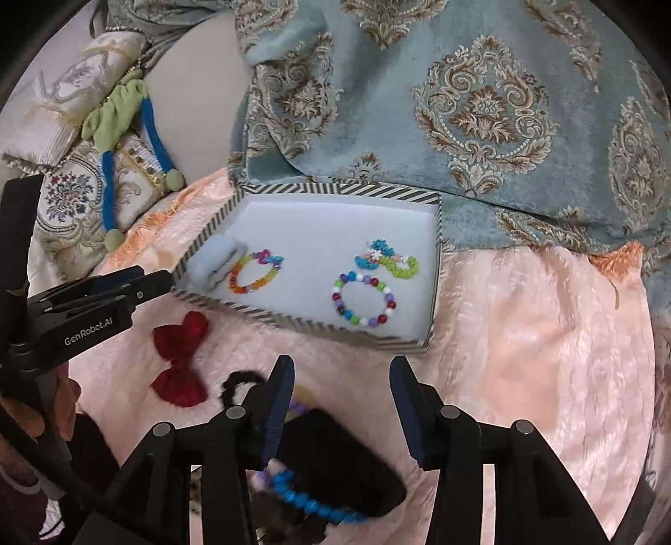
Give the 3D distance separating pixel (x=180, y=266) and pixel (x=546, y=291). Give it in centimetres. -> Approx. 48.4 cm
Say the depth of pixel (x=128, y=384). Give it in centimetres. -> Approx. 23.5 cm
What's the distance from my viewpoint to pixel (x=483, y=339) in centimetres? -> Approx. 20.9 cm
Tell me if pixel (x=266, y=146) is nearer to the camera than 78 cm. -> Yes
